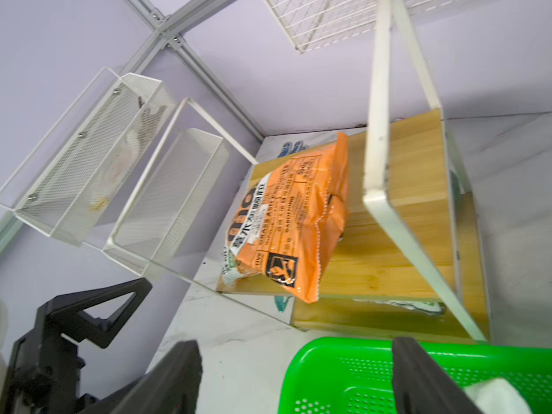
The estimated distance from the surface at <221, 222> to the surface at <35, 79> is 0.517 meters.
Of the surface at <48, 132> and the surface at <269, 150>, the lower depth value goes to the surface at <48, 132>.
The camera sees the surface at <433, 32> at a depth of 0.420 meters.
